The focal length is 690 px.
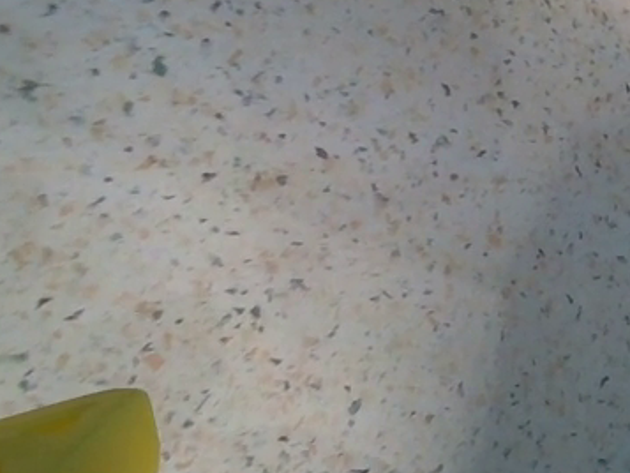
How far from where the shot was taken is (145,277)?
0.158 meters

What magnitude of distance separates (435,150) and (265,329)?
0.223 ft

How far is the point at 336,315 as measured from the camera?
178 mm

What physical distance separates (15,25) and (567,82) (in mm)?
159

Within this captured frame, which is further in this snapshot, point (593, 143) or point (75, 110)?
point (593, 143)

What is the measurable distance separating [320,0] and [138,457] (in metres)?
0.123

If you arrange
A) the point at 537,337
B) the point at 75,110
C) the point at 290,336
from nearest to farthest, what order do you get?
the point at 75,110, the point at 290,336, the point at 537,337

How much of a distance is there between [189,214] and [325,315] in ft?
0.140

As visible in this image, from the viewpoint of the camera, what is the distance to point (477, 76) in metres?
0.198

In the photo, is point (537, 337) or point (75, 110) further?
point (537, 337)

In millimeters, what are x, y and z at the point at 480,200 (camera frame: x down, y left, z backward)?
(-10, -49, -198)

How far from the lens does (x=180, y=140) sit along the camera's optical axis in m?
0.161

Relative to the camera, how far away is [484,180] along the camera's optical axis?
7.81 inches

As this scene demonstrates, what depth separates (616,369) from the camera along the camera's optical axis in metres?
0.222

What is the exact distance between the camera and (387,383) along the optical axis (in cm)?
18.5

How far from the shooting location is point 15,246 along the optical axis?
14.7 cm

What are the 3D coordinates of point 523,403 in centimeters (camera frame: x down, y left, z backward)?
(5.0, -6.2, -20.5)

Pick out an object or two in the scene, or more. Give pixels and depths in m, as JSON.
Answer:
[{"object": "table", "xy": [272, 106], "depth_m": 0.170}]
